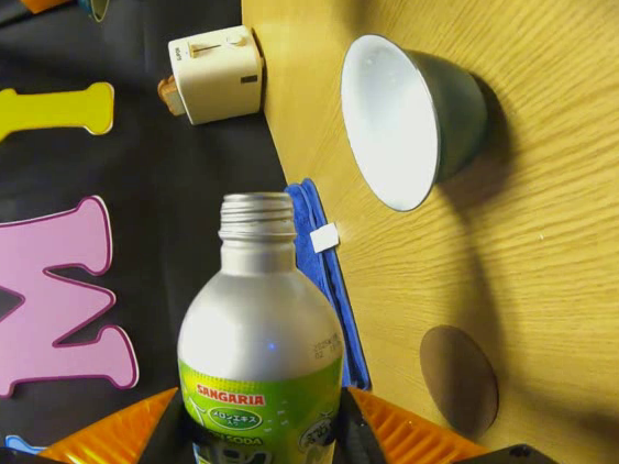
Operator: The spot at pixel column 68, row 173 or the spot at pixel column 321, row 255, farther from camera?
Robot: spot at pixel column 68, row 173
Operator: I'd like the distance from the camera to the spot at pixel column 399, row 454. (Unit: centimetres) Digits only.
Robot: 8.2
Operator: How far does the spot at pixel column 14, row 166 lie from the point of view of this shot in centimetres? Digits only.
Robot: 57.5
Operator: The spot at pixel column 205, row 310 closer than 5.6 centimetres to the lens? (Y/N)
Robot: N
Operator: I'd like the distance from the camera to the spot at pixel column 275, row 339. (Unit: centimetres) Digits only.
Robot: 10.0
